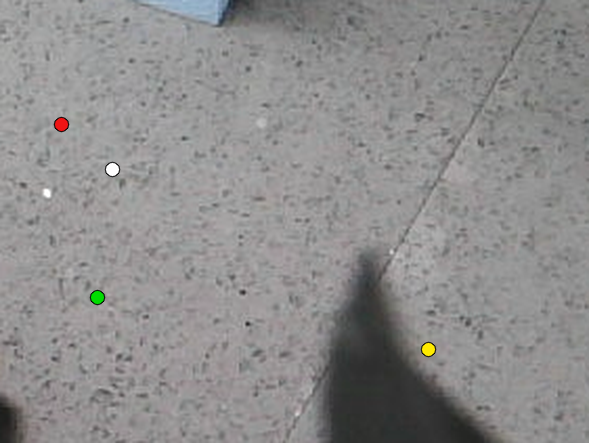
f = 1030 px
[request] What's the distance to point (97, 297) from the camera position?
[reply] 13.1 inches
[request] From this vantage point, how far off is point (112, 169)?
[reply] 13.9 inches
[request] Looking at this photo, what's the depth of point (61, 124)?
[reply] 14.1 inches
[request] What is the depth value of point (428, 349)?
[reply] 13.4 inches
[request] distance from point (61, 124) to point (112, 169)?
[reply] 1.0 inches
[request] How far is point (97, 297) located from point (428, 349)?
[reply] 4.2 inches
